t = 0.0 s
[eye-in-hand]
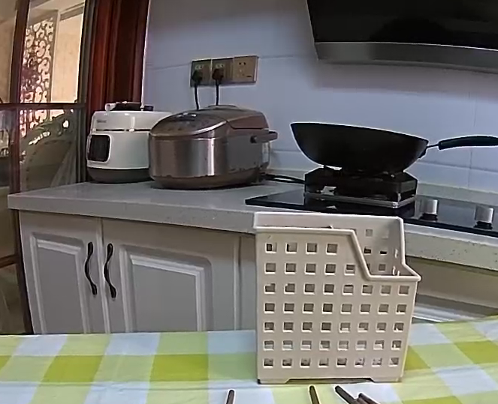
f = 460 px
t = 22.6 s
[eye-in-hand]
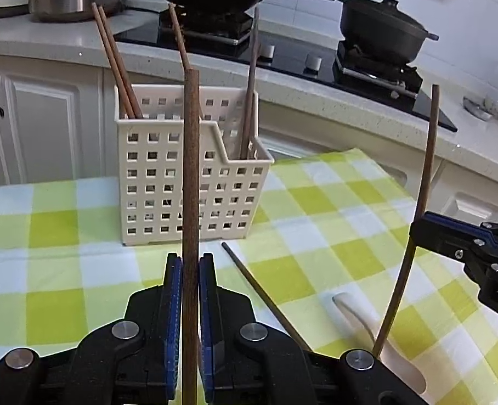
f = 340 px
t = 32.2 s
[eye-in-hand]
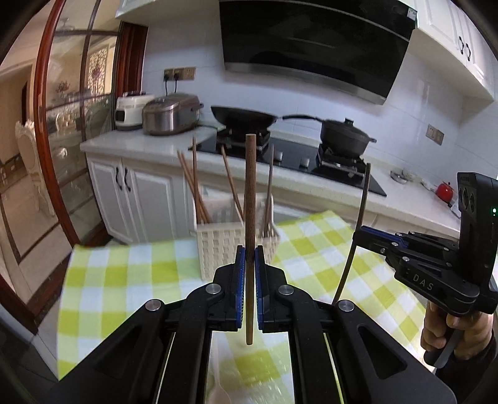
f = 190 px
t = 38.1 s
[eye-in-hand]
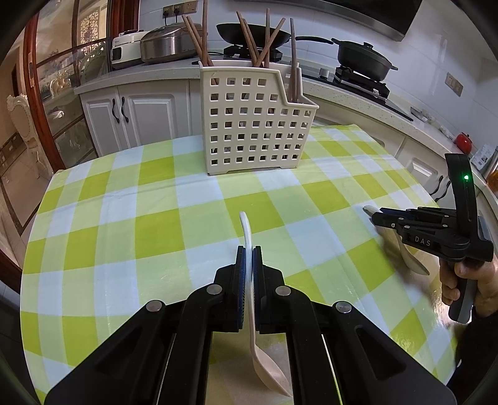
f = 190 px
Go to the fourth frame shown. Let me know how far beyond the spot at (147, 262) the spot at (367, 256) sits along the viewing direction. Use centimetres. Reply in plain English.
About 3 cm further away.
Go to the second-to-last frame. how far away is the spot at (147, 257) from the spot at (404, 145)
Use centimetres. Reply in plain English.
I get 141 cm.
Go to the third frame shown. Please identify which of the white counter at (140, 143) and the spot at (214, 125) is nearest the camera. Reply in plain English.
I'd say the white counter at (140, 143).
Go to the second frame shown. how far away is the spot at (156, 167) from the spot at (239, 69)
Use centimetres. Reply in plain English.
It comes to 38 cm.
